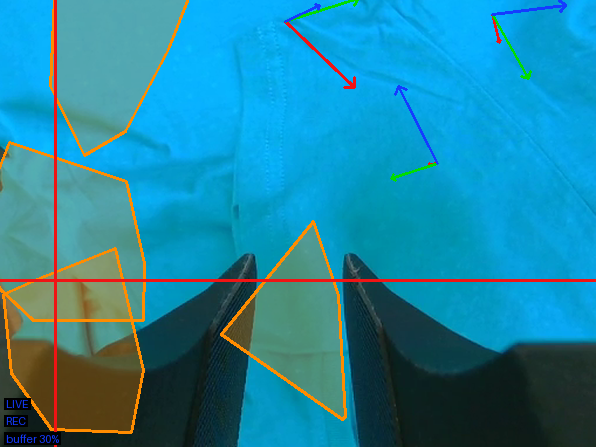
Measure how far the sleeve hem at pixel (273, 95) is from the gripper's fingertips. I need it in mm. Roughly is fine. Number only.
108
